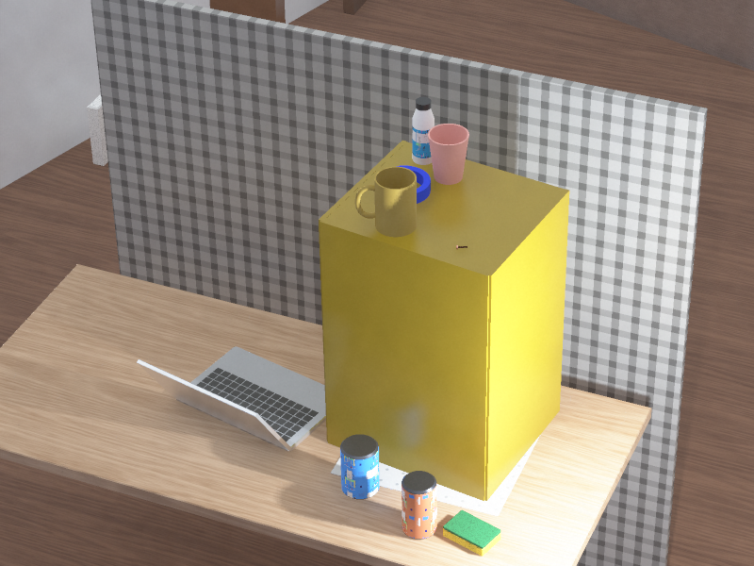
distance from the laptop at (x=254, y=390) to the point at (x=397, y=433) is roughly 1.3 feet
The point at (x=526, y=406) has a depth from the camera of 13.7 feet.
The bottle at (x=422, y=130) and the can at (x=359, y=466) sit about 2.1 feet from each other.
